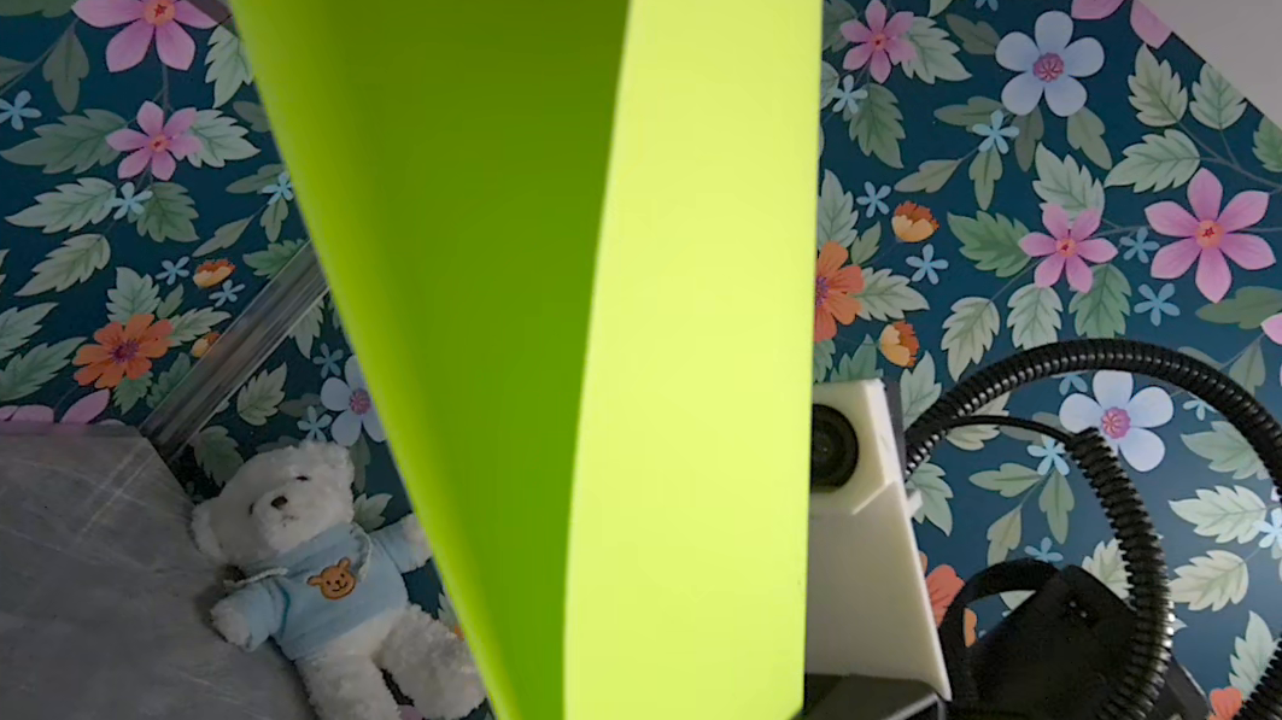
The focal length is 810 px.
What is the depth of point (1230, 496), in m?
0.684
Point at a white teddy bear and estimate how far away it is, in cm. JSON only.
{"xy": [322, 589], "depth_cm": 74.1}
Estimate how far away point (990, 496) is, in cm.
71.9
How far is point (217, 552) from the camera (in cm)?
76.5
